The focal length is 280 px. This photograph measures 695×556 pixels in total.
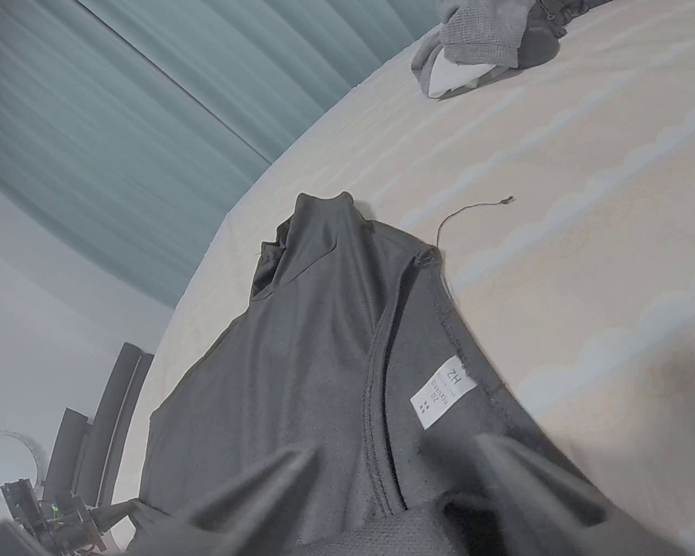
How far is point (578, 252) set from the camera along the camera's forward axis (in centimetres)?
10.7

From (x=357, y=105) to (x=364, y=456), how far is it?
30.69 inches

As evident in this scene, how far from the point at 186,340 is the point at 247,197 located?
739mm

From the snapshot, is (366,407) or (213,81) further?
(213,81)

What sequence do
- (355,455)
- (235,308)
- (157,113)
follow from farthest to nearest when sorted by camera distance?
(157,113), (235,308), (355,455)

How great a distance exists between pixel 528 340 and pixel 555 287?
0.093ft

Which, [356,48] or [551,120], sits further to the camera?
[356,48]

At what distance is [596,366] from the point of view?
0.255 ft

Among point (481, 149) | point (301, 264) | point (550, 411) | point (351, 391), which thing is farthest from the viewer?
point (301, 264)

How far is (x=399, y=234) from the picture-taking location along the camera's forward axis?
0.675 ft

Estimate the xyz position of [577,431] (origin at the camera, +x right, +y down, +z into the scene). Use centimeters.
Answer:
(8.0, 5.4, 7.2)

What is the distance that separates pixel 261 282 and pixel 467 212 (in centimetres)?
26.4

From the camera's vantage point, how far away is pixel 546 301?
10.7cm

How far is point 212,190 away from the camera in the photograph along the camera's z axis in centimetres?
169.6

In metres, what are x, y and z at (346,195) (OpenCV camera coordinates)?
(-0.002, -0.080, 0.273)

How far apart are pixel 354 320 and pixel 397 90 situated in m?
0.52

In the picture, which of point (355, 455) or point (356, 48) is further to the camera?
point (356, 48)

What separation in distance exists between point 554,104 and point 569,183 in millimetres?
101

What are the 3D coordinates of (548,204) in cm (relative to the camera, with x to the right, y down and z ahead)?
(11.0, -4.3, 13.2)

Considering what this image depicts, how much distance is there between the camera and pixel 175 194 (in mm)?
1703

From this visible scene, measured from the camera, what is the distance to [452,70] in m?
0.28

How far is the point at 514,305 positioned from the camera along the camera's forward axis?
11.9cm

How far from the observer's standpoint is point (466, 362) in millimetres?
118
